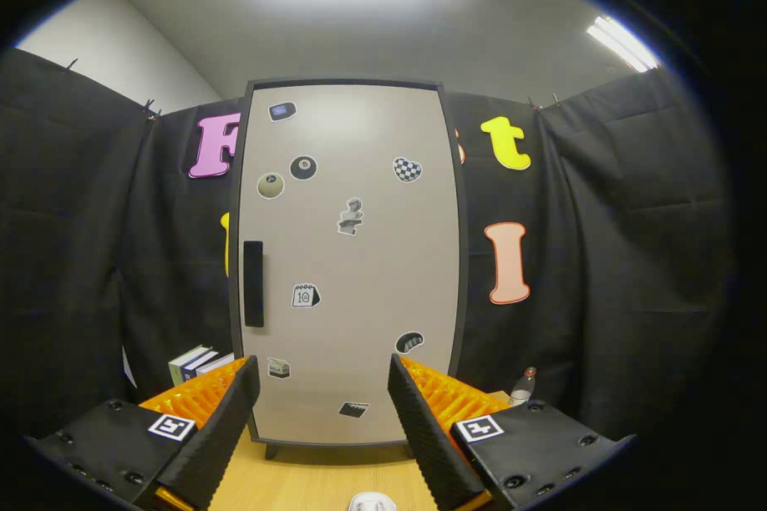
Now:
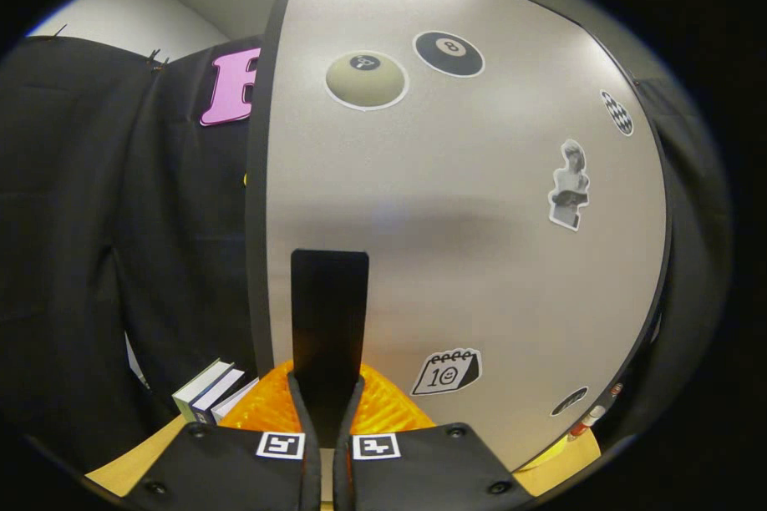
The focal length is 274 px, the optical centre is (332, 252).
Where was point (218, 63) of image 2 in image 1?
[202, 124]
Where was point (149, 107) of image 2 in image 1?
[147, 155]
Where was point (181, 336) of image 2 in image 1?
[168, 337]
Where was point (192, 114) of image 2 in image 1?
[182, 167]
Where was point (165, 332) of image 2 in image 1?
[155, 334]
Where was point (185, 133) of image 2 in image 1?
[176, 181]
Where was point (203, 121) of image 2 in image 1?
[191, 174]
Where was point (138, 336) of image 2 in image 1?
[133, 336]
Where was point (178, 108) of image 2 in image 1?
[171, 160]
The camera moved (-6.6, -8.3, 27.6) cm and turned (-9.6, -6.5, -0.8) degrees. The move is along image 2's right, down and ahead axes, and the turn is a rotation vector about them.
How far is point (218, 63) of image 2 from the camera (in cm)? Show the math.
Match in image 1: (202, 124)
Lens distortion: too large to triangulate
Estimated depth ≈ 64.7 cm
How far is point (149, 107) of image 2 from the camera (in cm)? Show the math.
Match in image 1: (147, 155)
Lens distortion: too large to triangulate
Estimated depth ≈ 68.4 cm
